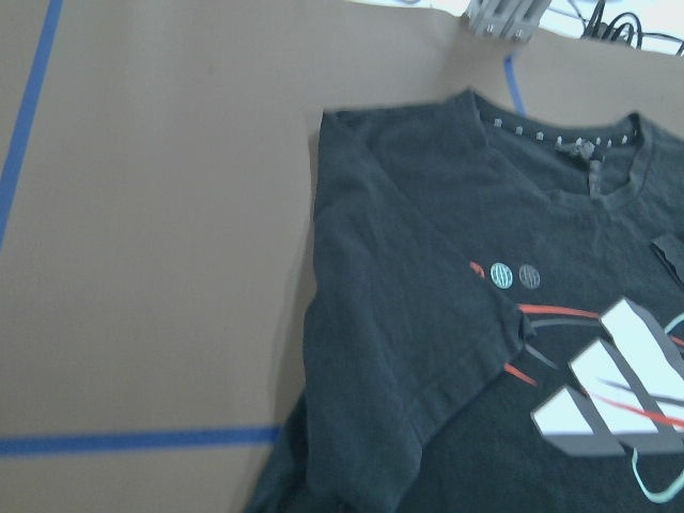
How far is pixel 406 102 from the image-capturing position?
0.43 meters

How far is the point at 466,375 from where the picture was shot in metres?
0.32

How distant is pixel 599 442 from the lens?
0.32 meters

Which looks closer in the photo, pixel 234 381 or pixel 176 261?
pixel 234 381

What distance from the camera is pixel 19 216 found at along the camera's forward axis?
0.980ft

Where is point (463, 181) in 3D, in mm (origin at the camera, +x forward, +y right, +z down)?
(396, 96, -62)

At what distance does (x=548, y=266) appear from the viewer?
0.38 m

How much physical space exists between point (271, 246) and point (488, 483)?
19.8 cm

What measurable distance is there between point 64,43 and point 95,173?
0.390 ft

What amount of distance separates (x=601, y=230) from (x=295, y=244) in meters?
0.26

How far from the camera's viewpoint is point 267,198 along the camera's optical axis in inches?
13.74

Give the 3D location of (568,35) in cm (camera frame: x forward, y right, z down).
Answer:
(53.4, 24.3, -24.1)

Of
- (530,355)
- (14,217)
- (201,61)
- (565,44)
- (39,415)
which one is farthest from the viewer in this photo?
(565,44)

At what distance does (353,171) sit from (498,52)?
23.7 centimetres

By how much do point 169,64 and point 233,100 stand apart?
0.06 metres

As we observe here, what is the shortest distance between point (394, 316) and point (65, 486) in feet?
0.67

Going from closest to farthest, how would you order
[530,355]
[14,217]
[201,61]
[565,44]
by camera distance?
[14,217], [530,355], [201,61], [565,44]

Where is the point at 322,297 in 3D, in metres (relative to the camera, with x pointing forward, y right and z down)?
(0.312, -0.013, 0.024)

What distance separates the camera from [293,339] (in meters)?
0.31

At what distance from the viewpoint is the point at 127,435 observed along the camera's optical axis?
0.26 metres

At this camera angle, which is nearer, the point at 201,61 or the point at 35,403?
the point at 35,403

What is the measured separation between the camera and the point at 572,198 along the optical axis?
415 mm

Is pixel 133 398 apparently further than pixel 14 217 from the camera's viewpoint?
No
